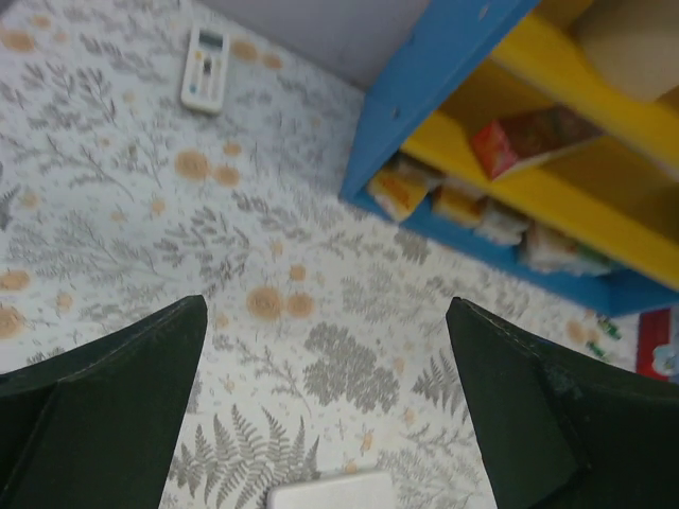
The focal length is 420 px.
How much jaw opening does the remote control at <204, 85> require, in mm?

47

